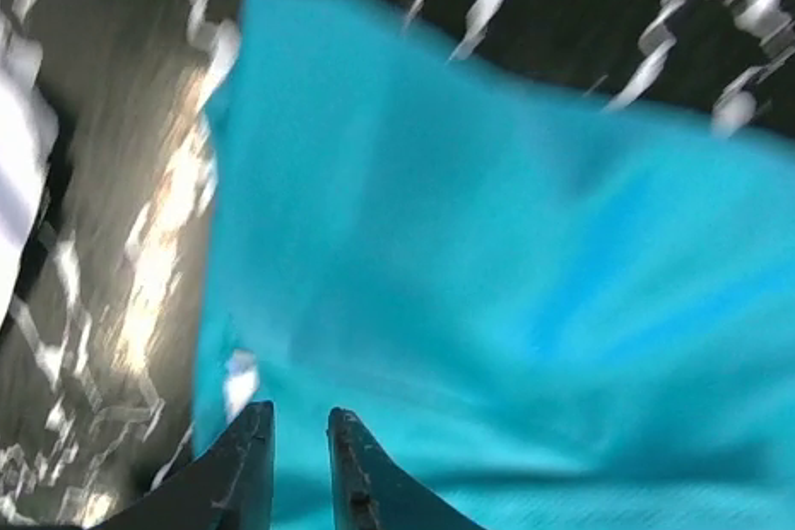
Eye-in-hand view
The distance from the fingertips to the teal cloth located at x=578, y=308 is 8 cm.
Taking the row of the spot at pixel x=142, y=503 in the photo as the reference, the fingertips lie above it.
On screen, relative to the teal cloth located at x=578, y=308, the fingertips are lower.
